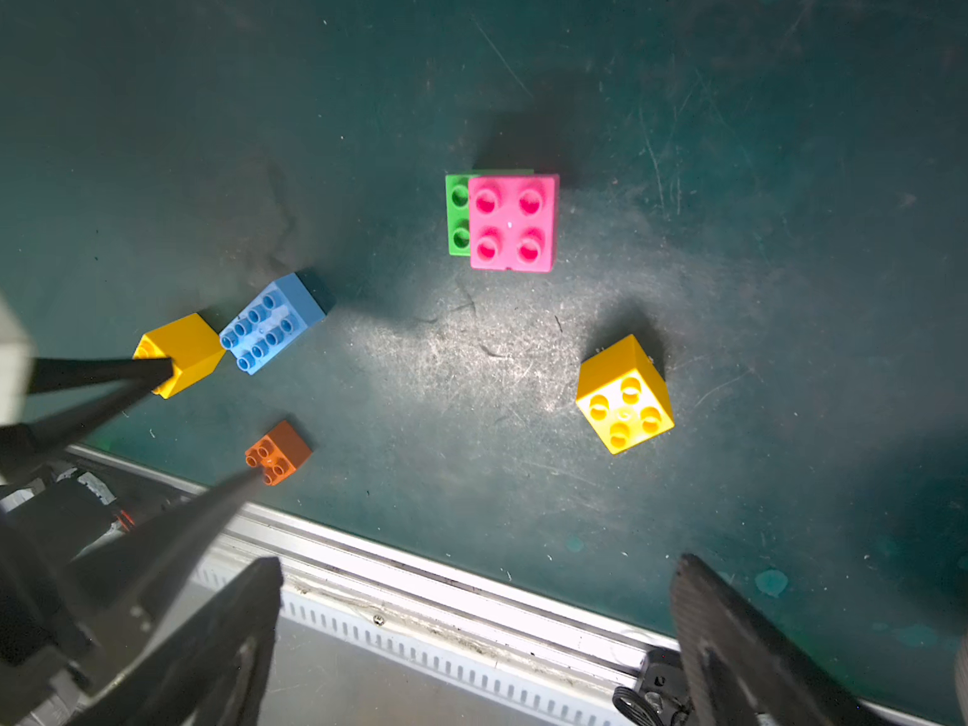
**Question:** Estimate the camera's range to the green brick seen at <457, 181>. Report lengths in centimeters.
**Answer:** 17.8

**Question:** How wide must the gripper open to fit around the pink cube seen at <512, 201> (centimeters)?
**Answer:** 3.3

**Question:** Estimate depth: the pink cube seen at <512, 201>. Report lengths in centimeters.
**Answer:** 15.5

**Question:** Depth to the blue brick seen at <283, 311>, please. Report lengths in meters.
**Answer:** 0.251

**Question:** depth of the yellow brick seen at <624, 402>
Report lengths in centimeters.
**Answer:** 18.8

